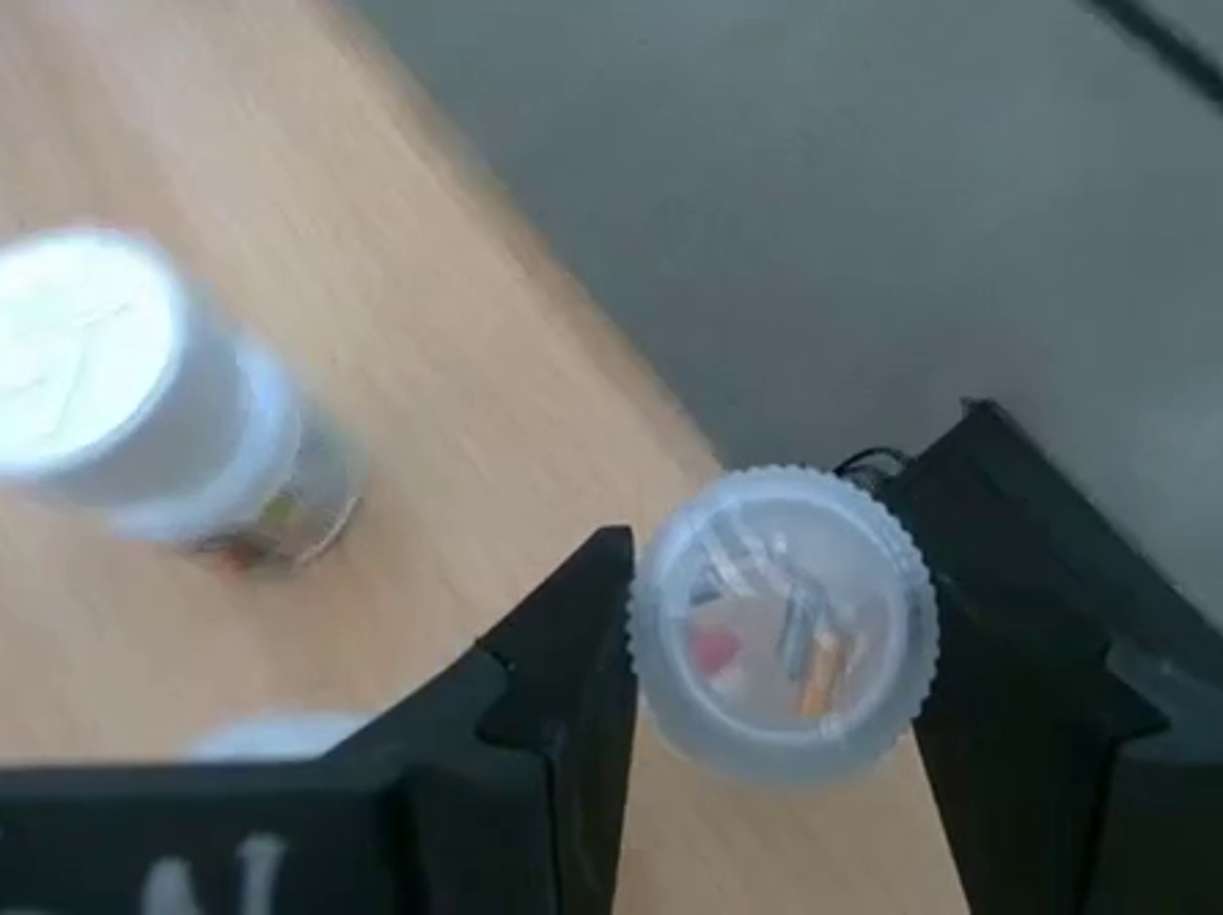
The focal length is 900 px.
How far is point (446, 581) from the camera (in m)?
0.156
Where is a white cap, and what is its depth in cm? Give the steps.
Location: (72, 375)
Endpoints: (49, 493), (116, 233)
Span in the image = sqrt((116 - 49)**2 + (493 - 233)**2) = 268 px
Actual span ~ 3.4 cm
Depth = focal length * actual span / span in the image = 900 * 3.4 / 268 = 11.4 cm
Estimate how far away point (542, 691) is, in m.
0.067
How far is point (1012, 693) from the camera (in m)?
0.077
